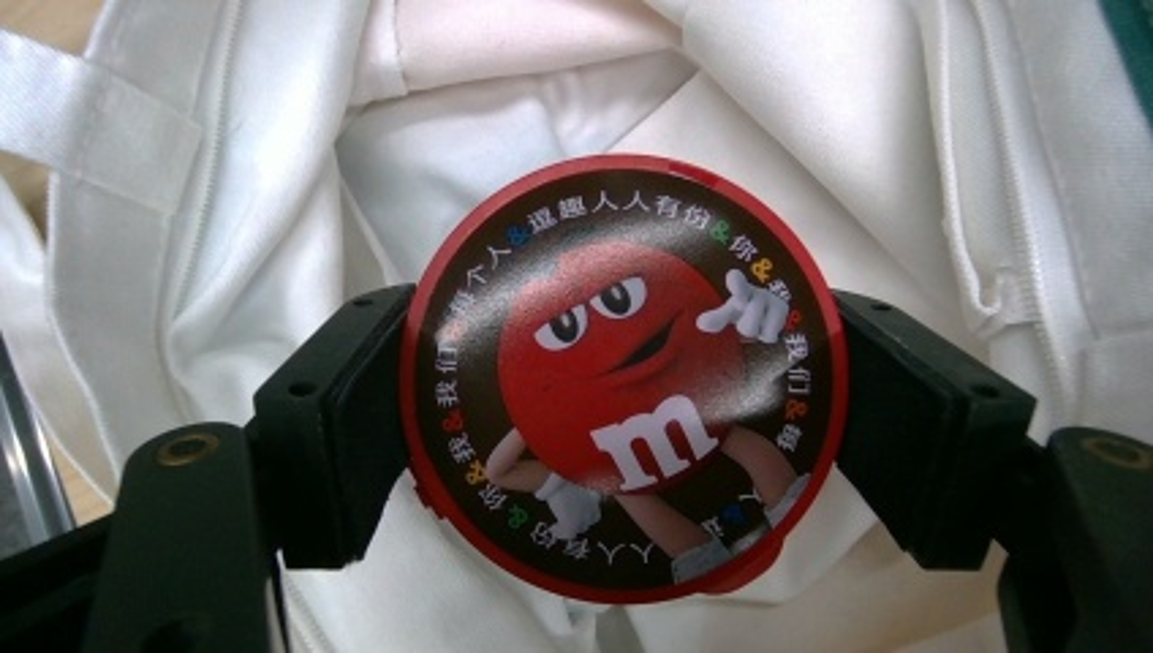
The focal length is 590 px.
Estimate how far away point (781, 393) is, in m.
0.085
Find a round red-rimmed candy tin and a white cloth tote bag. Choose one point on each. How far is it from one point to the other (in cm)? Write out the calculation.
Round red-rimmed candy tin: pixel (626, 387), depth: about 8.5 cm
White cloth tote bag: pixel (273, 137), depth: about 15.9 cm
Difference across the image: about 10.7 cm
Depth difference = 15.9 - 8.5 = 7.4 cm
Straight-line distance = sqrt(difference across the image^2 + depth difference^2) = sqrt(10.7^2 + 7.4^2) = 13.0 cm
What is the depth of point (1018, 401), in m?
0.069
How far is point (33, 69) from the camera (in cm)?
11.8
